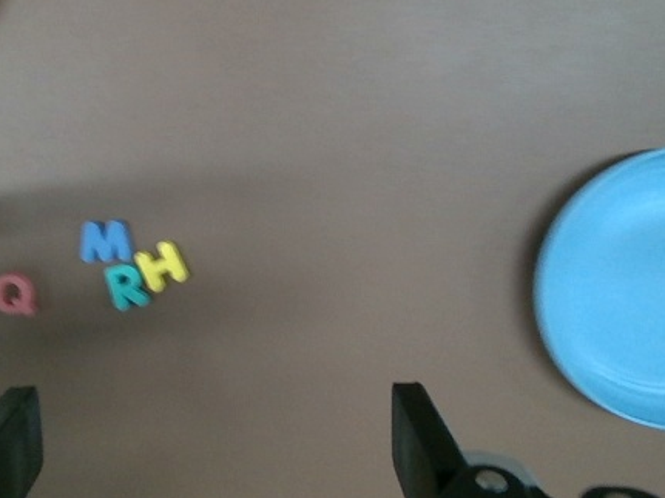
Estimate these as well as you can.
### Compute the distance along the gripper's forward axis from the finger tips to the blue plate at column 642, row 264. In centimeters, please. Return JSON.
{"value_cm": 24.9}

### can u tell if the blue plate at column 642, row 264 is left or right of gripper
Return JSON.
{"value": "right"}

